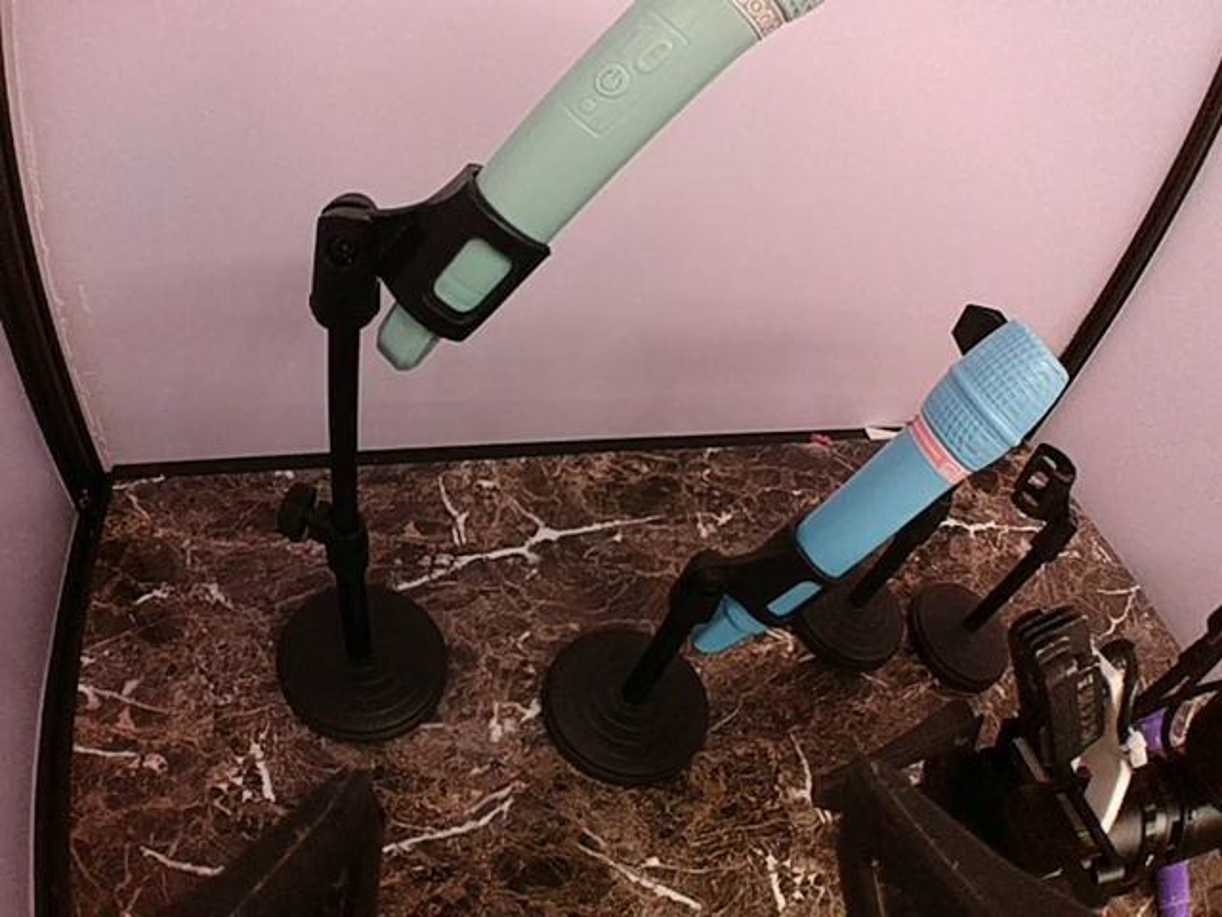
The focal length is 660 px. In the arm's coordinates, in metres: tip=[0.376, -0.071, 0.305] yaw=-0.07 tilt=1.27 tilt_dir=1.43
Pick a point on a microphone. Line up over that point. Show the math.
Microphone: at (663, 48)
Spot straight below the gripper: below the image
Error right in the image ≈ -0.003 m
Error up in the image ≈ 0.157 m
Image right, in the arm's axes = (cos(yaw), sin(yaw)) = (cos(-0.07), sin(-0.07)) = (0.998, -0.070)
Image up, in the arm's axes = (-sin(yaw), cos(yaw)) = (0.070, 0.998)
Move = error right × image right + error up × image up = -0.003 × (0.998, -0.070) + 0.157 × (0.070, 0.998) = (0.008, 0.157) m
Target = tip + move = (0.376, -0.071) + (0.008, 0.157) = (0.384, 0.086) m
Distance to move = √(0.008² + 0.157²) = 0.157 m
Already lined up (within 0.02 m)? 0.157 ≥ 0.02, so no
